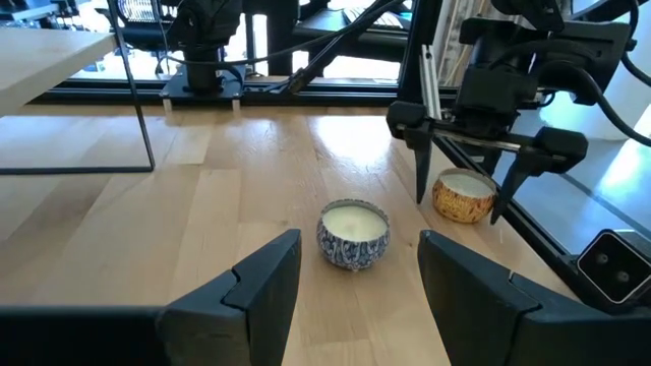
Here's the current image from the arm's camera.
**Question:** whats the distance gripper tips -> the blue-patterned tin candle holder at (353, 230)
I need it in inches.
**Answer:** 6.6 in

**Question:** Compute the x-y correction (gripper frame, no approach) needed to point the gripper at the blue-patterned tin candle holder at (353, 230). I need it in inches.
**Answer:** right 0.4 in, down 2.9 in

